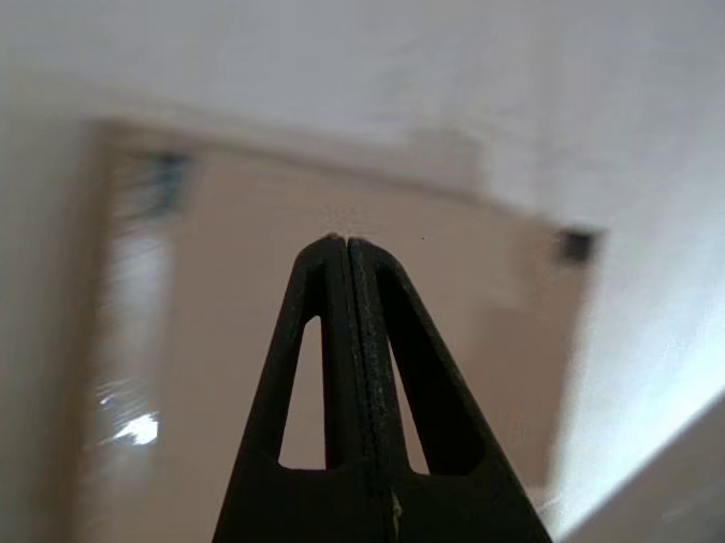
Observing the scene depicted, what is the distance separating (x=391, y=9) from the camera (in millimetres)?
495

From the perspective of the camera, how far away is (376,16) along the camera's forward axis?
0.49 meters

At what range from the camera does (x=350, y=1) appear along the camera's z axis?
1.541 feet

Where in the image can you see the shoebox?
(243, 270)

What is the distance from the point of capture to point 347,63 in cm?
48.3

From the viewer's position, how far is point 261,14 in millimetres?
435
